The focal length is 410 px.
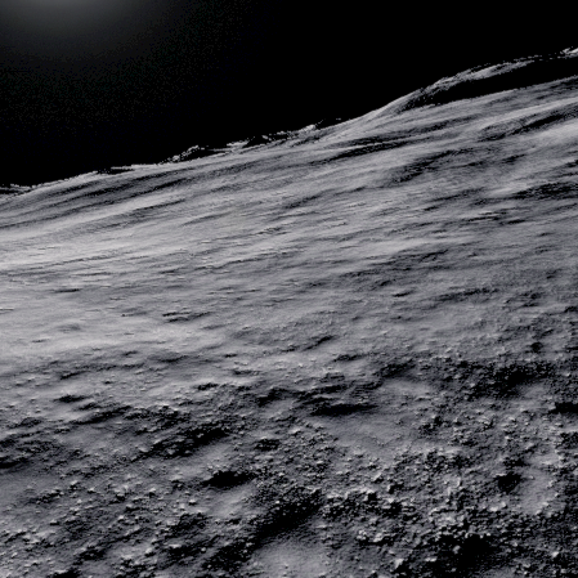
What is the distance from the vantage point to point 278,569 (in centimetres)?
467

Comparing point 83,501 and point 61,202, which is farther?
point 61,202

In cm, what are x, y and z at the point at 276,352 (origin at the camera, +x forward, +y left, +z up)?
(976, 32, -152)

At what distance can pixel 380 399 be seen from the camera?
769 cm

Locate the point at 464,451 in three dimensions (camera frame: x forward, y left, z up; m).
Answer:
(6.28, -2.68, -2.49)

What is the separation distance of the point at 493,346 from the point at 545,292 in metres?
3.44

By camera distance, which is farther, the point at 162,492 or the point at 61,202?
the point at 61,202

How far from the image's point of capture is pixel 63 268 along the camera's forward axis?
21.1 metres

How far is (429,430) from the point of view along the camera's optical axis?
22.3 feet

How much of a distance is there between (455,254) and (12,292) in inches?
683

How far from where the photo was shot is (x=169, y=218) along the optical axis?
3684 centimetres

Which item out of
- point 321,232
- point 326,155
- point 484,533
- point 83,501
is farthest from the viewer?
point 326,155

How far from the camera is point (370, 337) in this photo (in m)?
10.0

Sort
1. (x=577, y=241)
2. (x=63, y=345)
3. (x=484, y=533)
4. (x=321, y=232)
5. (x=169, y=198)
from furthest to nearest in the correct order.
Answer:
1. (x=169, y=198)
2. (x=321, y=232)
3. (x=577, y=241)
4. (x=63, y=345)
5. (x=484, y=533)

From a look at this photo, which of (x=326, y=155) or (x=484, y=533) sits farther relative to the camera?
(x=326, y=155)

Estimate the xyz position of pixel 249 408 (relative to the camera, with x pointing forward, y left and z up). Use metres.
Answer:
(7.62, 0.76, -2.25)

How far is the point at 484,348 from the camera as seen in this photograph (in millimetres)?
9007

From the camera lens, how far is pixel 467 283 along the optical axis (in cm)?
1238

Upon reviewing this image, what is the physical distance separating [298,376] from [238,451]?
2394 millimetres

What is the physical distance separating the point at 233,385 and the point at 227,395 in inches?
15.2

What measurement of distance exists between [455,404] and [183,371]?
5.60m

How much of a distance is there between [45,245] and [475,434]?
34.8 m

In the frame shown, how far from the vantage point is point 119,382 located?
871 centimetres
